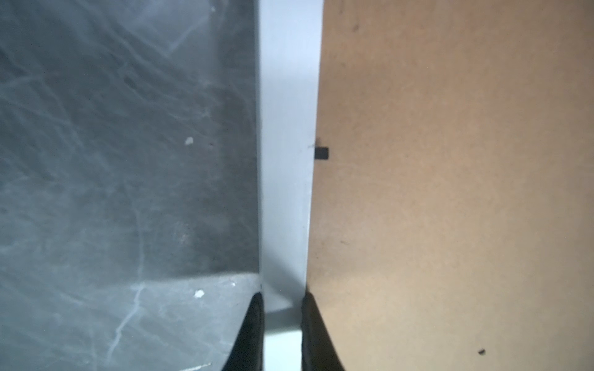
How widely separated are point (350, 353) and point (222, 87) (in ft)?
0.50

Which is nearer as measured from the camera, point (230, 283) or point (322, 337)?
point (322, 337)

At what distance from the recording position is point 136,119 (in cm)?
8.0

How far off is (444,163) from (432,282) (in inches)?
2.51

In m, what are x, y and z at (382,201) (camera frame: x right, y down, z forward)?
(0.045, 0.006, 0.096)

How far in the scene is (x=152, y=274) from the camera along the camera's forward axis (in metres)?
0.10

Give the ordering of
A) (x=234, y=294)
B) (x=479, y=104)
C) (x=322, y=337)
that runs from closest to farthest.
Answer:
(x=322, y=337), (x=479, y=104), (x=234, y=294)

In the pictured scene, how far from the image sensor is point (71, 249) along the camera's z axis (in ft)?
0.30

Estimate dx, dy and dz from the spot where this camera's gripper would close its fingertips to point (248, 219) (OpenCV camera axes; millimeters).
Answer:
(-17, -36, 6)

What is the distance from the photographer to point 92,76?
7.3cm

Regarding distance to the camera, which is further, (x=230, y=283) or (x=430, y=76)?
(x=230, y=283)

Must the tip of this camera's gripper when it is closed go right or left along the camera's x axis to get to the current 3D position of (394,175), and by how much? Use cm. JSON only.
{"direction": "right", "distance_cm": 5.0}

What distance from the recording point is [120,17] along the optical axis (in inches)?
2.75

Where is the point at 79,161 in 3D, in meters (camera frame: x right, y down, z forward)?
(-0.081, -0.010, 0.081)

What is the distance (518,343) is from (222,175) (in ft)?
0.73

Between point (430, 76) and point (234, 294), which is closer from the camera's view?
point (430, 76)

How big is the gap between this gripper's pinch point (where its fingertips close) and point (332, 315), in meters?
0.04

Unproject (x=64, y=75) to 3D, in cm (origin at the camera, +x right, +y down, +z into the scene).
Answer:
(-7.7, -3.7, 7.2)

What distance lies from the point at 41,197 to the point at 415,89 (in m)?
0.15

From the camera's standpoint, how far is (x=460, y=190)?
0.10m

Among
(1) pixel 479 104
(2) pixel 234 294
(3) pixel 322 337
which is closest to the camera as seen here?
(3) pixel 322 337

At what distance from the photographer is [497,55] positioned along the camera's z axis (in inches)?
3.27

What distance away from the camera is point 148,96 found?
0.256 feet

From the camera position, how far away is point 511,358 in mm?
144

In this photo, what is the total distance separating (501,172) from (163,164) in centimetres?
15.8

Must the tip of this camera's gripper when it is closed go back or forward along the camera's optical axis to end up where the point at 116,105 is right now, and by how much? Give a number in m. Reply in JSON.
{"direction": "back", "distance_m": 0.017}

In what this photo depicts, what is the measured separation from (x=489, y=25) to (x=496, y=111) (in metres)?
0.03
